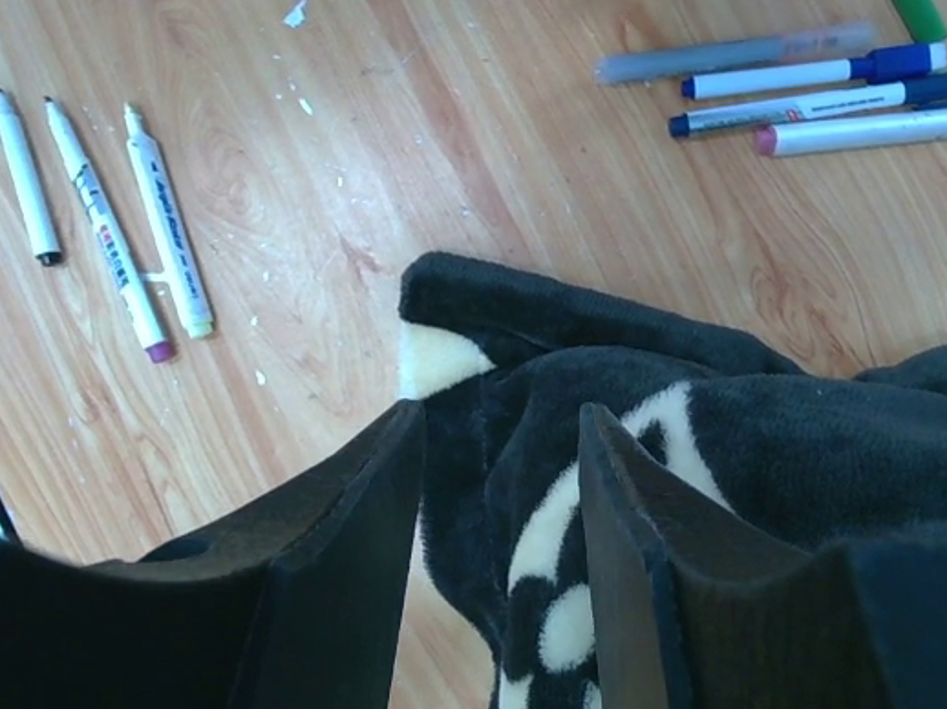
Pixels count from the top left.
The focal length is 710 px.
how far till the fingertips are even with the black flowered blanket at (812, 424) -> 3.5 centimetres
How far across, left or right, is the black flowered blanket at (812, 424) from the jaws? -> 9.2 centimetres to the right
